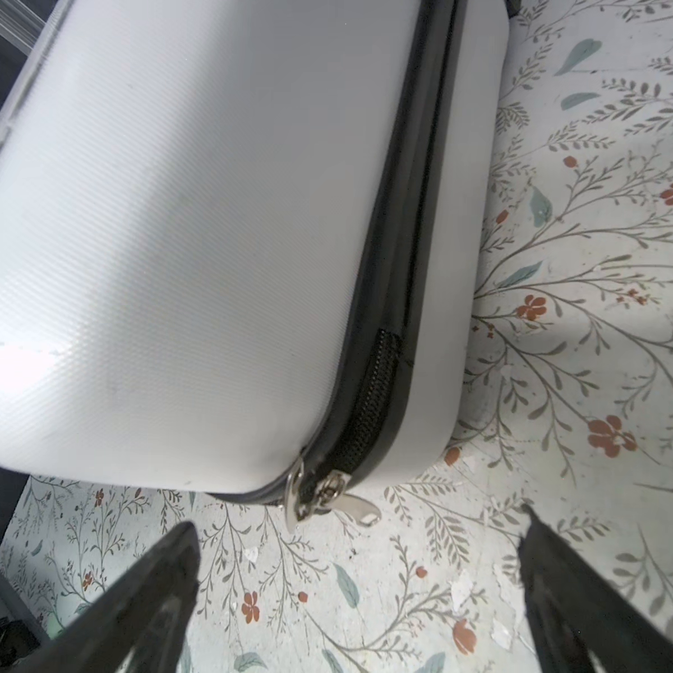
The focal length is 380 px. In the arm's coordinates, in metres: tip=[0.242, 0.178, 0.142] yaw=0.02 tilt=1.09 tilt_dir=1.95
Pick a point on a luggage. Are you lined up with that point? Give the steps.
Luggage: pixel (169, 233)
Going straight down, the gripper lands at: (504, 548)
Offset right in the picture: about -0.012 m
Offset up in the picture: about 0.058 m
Picture right, in the arm's axes = (cos(yaw), sin(yaw)) = (cos(0.02), sin(0.02)) = (1.000, 0.020)
Picture up, in the arm's axes = (-sin(yaw), cos(yaw)) = (-0.020, 1.000)
Move = offset right * picture right + offset up * picture up = -0.012 * (1.000, 0.020) + 0.058 * (-0.020, 1.000) = (-0.013, 0.058) m
Target = tip + move = (0.242, 0.178) + (-0.013, 0.058) = (0.229, 0.236) m
Length of the move = sqrt((-0.013)^2 + 0.058^2) = 0.059 m
Lined up (within 0.02 m)? 0.059 >= 0.02, so no
